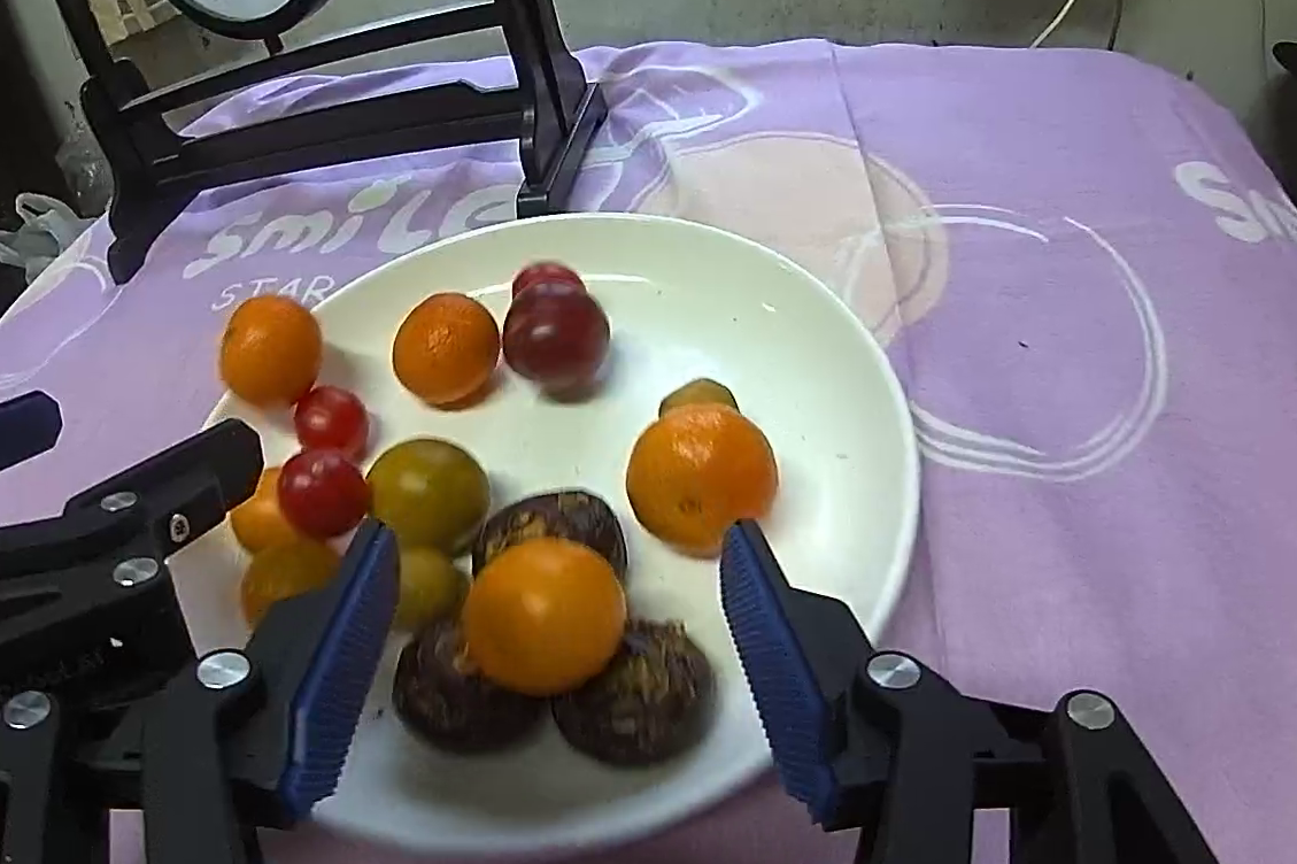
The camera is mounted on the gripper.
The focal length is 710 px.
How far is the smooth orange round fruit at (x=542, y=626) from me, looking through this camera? 150 millimetres, roughly.
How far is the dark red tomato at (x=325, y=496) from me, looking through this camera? 198 millimetres, roughly.
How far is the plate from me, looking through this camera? 281 millimetres, roughly.
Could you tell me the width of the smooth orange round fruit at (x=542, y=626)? Something like 37 millimetres.
